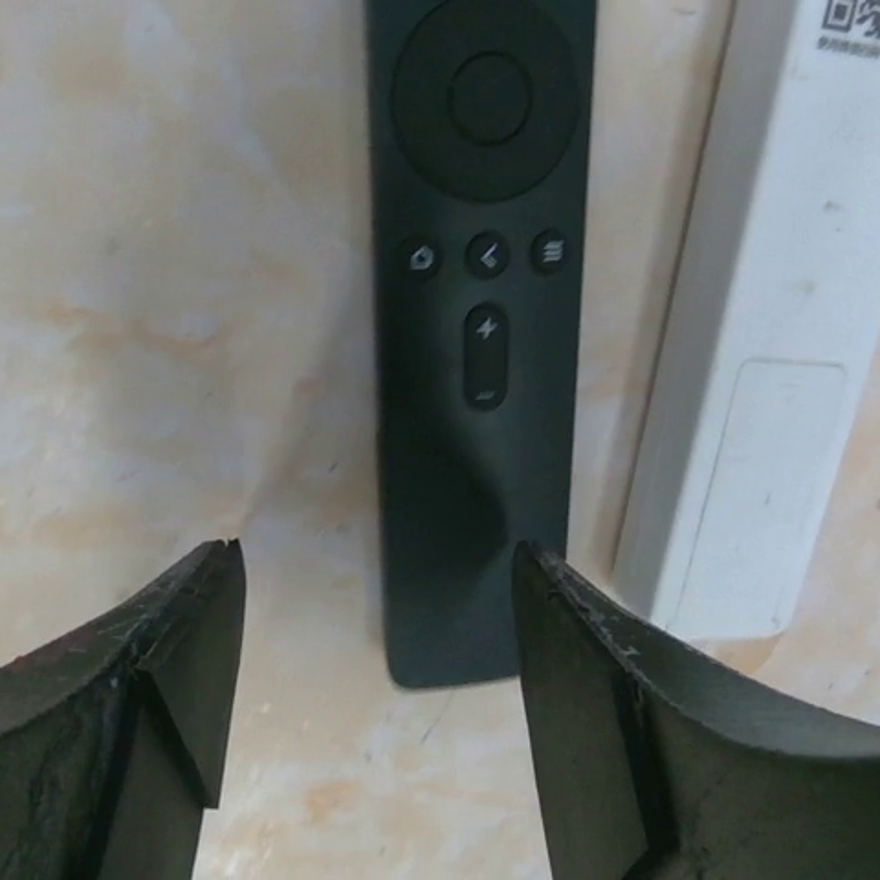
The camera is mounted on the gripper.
the black remote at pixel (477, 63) left or right of hand: right
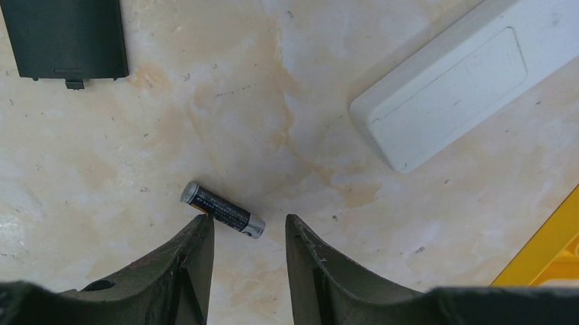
the tiny dark grey cylindrical battery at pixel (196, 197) left or right of hand: left
